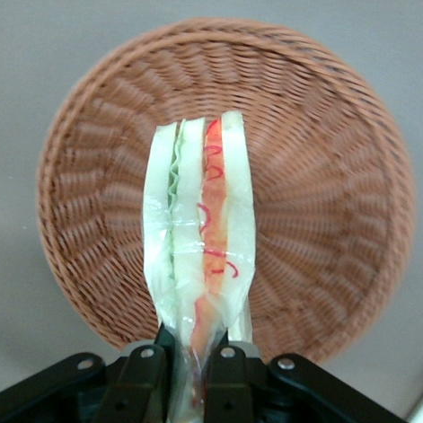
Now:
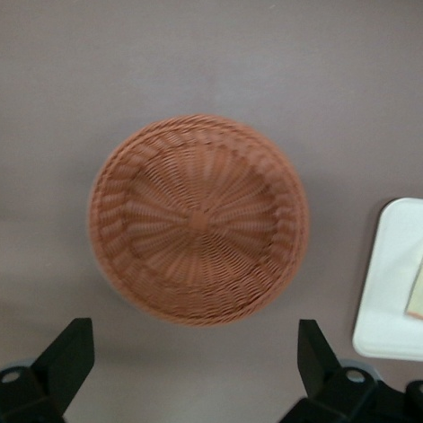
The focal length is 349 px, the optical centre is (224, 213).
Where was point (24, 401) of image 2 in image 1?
on the gripper
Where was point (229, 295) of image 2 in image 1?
hidden
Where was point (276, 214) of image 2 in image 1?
[345, 243]
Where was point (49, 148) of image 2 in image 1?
[23, 20]
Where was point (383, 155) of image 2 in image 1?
out of view
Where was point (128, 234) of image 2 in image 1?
[105, 198]
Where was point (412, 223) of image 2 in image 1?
out of view
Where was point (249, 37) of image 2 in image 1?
out of view
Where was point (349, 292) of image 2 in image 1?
[405, 394]
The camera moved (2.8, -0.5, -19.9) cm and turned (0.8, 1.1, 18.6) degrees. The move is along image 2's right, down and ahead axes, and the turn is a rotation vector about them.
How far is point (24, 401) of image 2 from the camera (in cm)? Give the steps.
Same point in image 1: it moves with the camera, so can't triangulate
Estimated depth ≈ 9.3 cm
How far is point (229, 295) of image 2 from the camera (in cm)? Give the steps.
Same point in image 1: hidden, so can't triangulate
Estimated depth ≈ 51.9 cm
